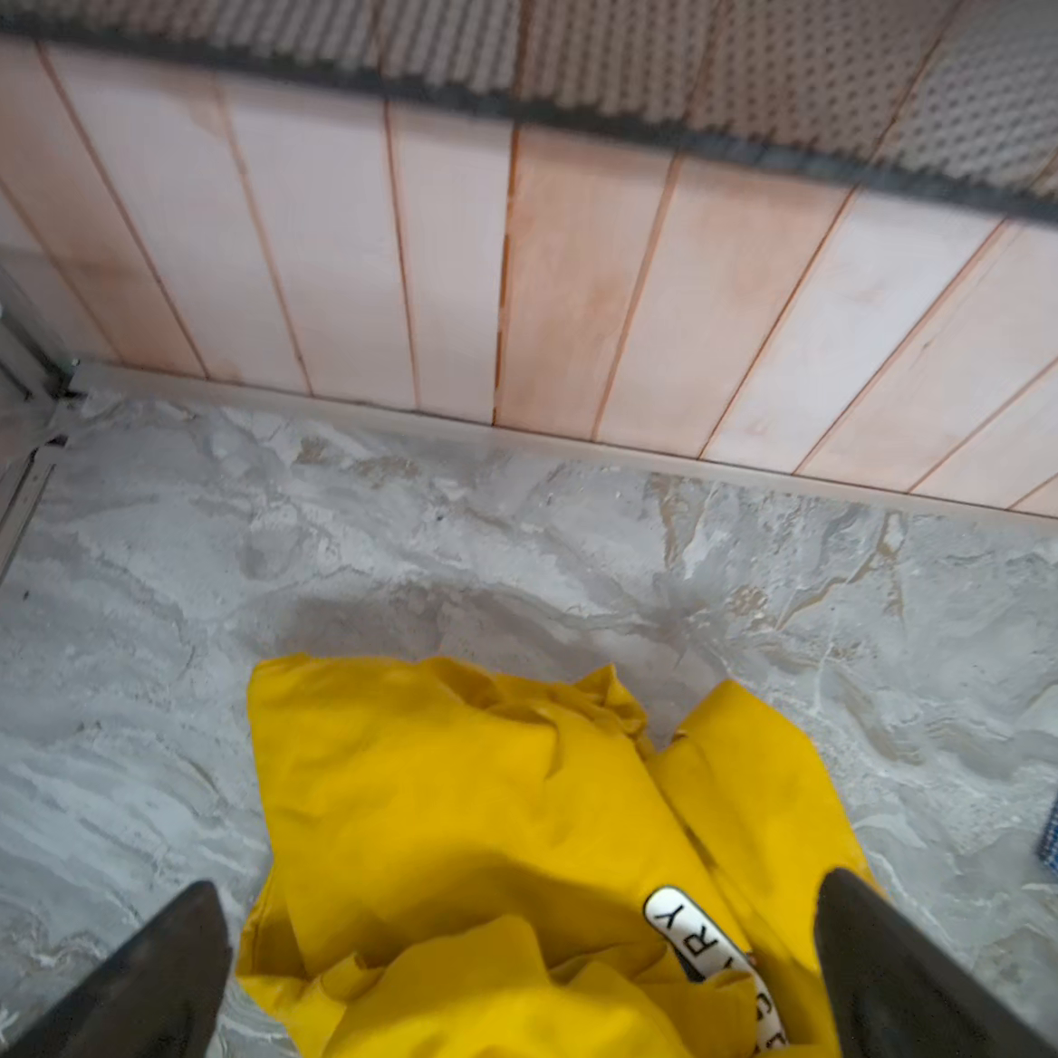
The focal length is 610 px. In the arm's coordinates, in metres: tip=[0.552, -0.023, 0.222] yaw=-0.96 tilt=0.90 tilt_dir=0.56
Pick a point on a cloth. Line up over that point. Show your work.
Cloth: pixel (521, 870)
Where the gripper would land: (486, 880)
Offset right in the picture ≈ 0.014 m
Offset up in the picture ≈ 0.004 m
Picture right, in the arm's axes = (cos(yaw), sin(yaw)) = (cos(-0.96), sin(-0.96)) = (0.574, -0.819)
Picture up, in the arm's axes = (-sin(yaw), cos(yaw)) = (0.819, 0.574)
Move = offset right · picture right + offset up · picture up = 0.014 · (0.574, -0.819) + 0.004 · (0.819, 0.574) = (0.011, -0.009) m
Target = tip + move = (0.552, -0.023) + (0.011, -0.009) = (0.563, -0.032) m
Length of the move = √(0.011² + (-0.009)²) = 0.014 m
Lined up already (within 0.02 m)? 0.014 < 0.02, so yes
